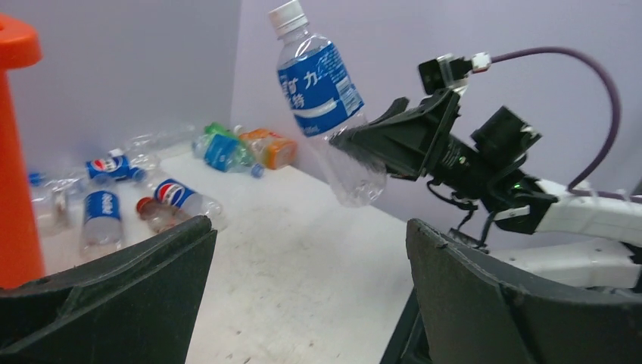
Determine whether the blue label near (317, 86) is narrower than 150 mm. Answer yes or no.
Yes

Tell me the distance from the camera to the orange bottle near (20, 255). Answer in a sentence.
Looking through the camera, the orange bottle near (20, 255) is about 290 mm away.

What's the as-the-crow-flies distance from the blue label near (317, 86) to the orange bottle near (20, 255)? Answer in a sentence.
The distance from the blue label near (317, 86) to the orange bottle near (20, 255) is 307 mm.

Where along the depth axis is the blue label near (317, 86), counting from the camera? Answer in a sentence.
The camera is separated from the blue label near (317, 86) by 299 mm.

